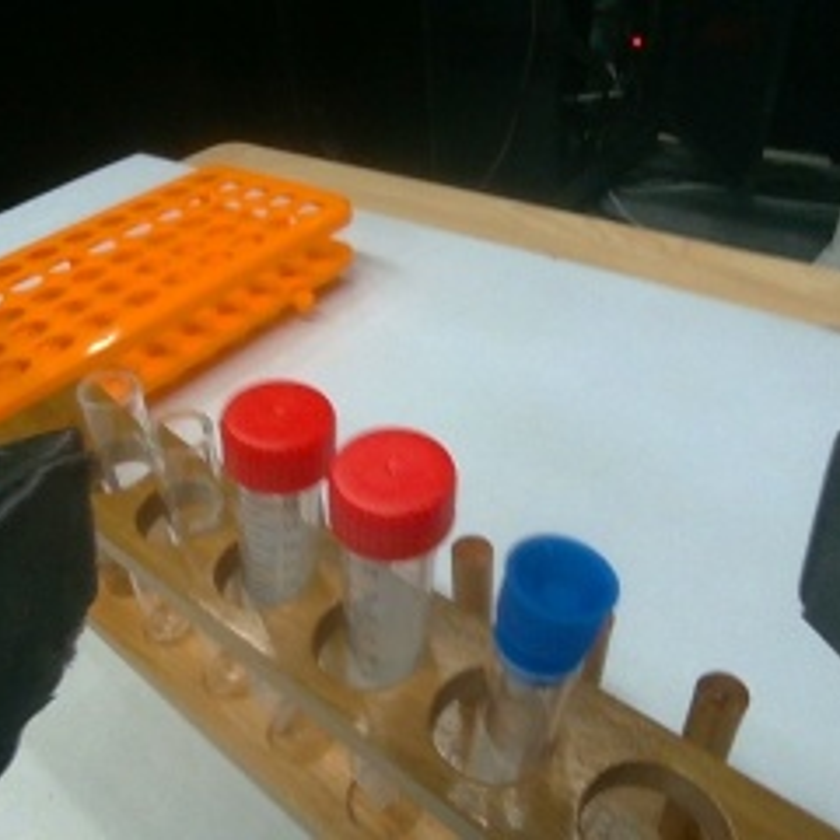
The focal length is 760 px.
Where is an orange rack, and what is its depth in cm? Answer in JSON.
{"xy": [166, 278], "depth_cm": 36.6}
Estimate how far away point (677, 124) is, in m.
1.955
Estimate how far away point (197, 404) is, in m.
0.362
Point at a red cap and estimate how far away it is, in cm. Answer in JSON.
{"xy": [393, 477], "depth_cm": 12.0}
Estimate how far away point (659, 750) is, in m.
0.128
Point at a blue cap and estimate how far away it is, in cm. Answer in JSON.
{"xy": [558, 589], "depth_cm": 11.0}
